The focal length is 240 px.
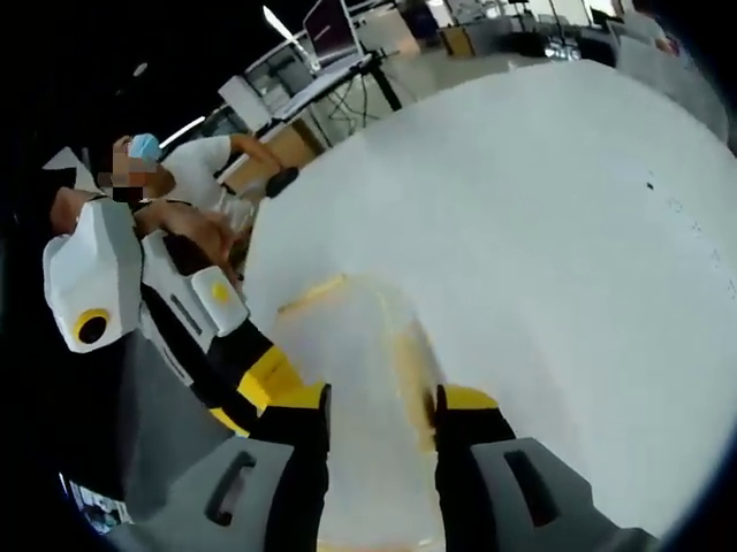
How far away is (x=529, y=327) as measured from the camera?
152 millimetres

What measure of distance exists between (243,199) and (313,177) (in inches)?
22.80

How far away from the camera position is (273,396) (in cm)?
9.5

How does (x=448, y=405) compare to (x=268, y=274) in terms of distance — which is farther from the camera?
(x=268, y=274)

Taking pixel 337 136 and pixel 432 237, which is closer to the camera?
pixel 432 237

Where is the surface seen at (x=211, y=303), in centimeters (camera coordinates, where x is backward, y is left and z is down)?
(-9.1, 7.5, 1.1)

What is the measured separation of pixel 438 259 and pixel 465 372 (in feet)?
0.343

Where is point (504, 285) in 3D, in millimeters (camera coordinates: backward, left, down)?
(-176, -100, 5)

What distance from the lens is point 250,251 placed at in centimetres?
43.7

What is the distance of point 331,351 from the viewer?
22.1 centimetres

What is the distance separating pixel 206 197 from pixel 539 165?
925mm

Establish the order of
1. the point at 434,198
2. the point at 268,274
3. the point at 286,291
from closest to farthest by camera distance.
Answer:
the point at 434,198, the point at 286,291, the point at 268,274

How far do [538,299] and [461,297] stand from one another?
64 millimetres

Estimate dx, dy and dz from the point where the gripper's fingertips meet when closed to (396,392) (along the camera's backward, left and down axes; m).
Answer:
(-0.047, -0.002, 0.032)

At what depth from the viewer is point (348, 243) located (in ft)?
0.953

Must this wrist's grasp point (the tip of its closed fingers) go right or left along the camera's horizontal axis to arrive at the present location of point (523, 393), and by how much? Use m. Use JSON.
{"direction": "right", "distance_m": 0.086}

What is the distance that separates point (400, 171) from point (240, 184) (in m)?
1.553

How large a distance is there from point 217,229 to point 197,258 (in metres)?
0.040

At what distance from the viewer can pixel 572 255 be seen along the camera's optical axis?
155mm

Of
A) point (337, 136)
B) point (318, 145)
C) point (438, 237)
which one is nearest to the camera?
point (438, 237)

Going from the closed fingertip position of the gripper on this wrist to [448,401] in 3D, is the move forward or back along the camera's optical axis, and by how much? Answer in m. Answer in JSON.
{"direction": "back", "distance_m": 0.041}

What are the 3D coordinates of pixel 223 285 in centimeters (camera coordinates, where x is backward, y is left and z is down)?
(-10.1, 7.5, 0.3)

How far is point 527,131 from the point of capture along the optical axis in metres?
0.247

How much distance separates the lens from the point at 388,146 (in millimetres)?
383

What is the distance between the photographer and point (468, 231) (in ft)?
0.714

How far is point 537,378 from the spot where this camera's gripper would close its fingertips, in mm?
97

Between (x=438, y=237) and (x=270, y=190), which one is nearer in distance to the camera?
(x=438, y=237)
